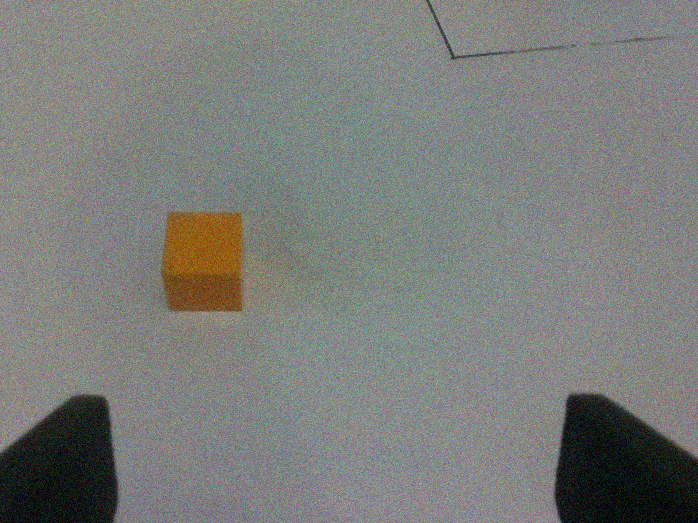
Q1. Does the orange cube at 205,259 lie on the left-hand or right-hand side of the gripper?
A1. Confirmed: left.

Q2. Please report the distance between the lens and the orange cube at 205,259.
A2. I'd estimate 28.4 centimetres.

